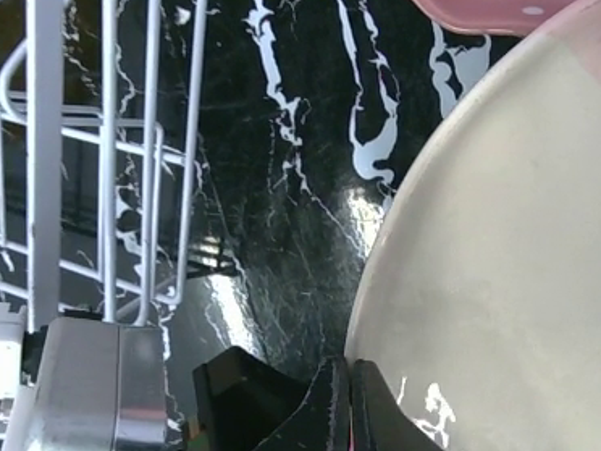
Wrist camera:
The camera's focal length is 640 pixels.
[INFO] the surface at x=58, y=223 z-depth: 7.1 in
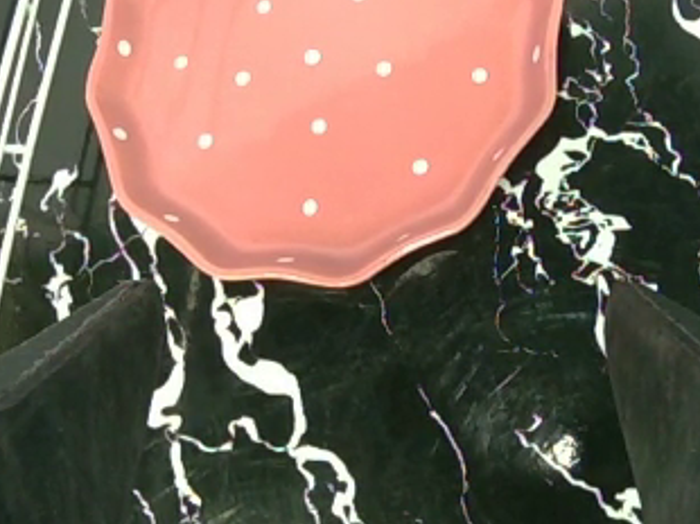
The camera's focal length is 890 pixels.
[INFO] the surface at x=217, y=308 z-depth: 14.2 in
